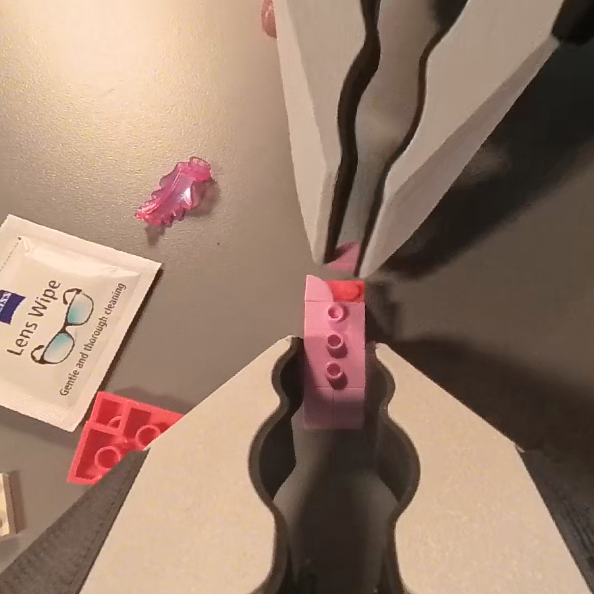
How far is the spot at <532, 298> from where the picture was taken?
approx. 0.159 meters
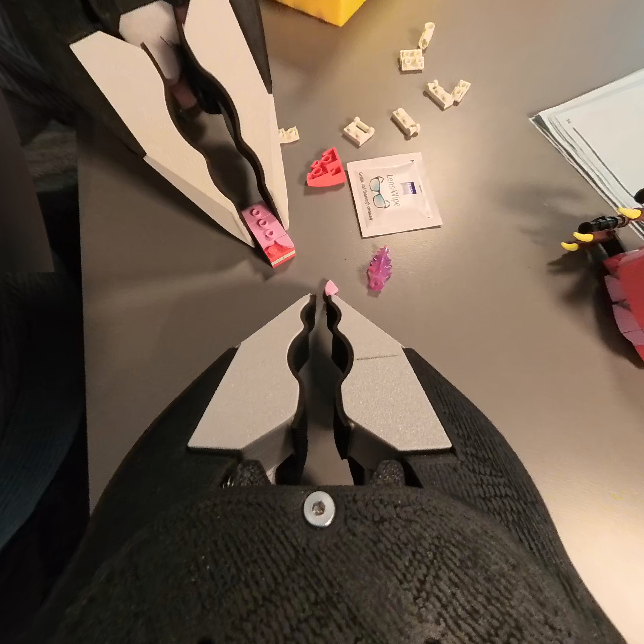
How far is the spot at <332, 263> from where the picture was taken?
approx. 0.162 meters
